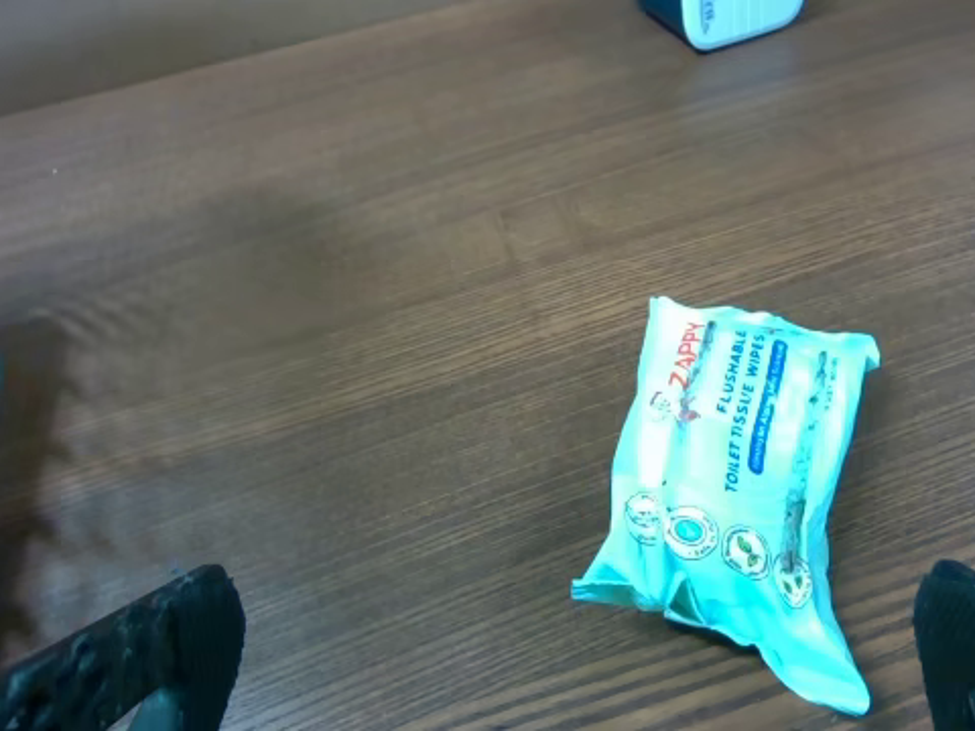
(1) Determine the left-right offset of the light blue wipes packet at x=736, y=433 from the fingertips. I need it in centimetres.
Solution: Right by 4.5 cm.
(2) how far is the light blue wipes packet in front of gripper along the direction its pointing
I need it in centimetres.
Solution: 9.2 cm.
